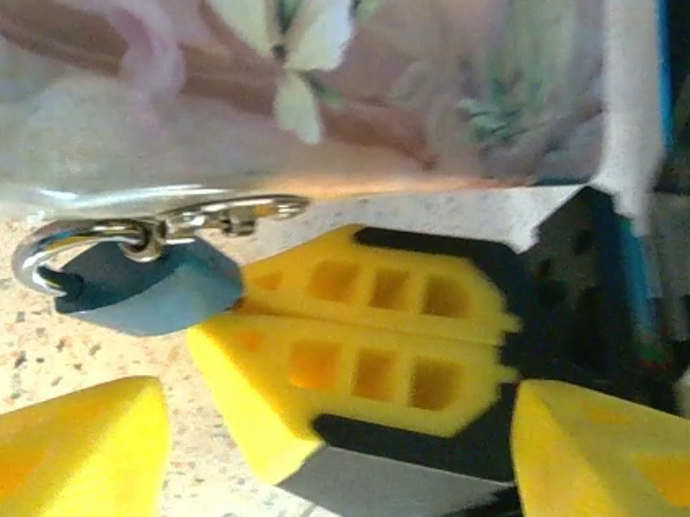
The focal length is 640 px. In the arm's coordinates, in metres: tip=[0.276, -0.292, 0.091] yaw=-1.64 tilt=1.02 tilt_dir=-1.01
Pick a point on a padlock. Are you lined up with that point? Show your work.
Padlock: at (145, 278)
Going straight down, the gripper lands at: (64, 341)
Offset right in the image: about -0.017 m (measured parallel to the ground, though from here the point appears right of the landing spot)
Offset up in the image: about 0.020 m
Image right, in the arm's axes = (cos(yaw), sin(yaw)) = (cos(-1.64), sin(-1.64)) = (-0.069, -0.998)
Image up, in the arm's axes = (-sin(yaw), cos(yaw)) = (0.998, -0.069)
Move = offset right * image right + offset up * image up = -0.017 * (-0.069, -0.998) + 0.020 * (0.998, -0.069) = (0.021, 0.016) m
Goal = tip + move = (0.276, -0.292) + (0.021, 0.016) = (0.297, -0.276) m
Distance to move = sqrt(0.021^2 + 0.016^2) = 0.026 m
Lined up (within 0.02 m)? 0.026 >= 0.02, so no
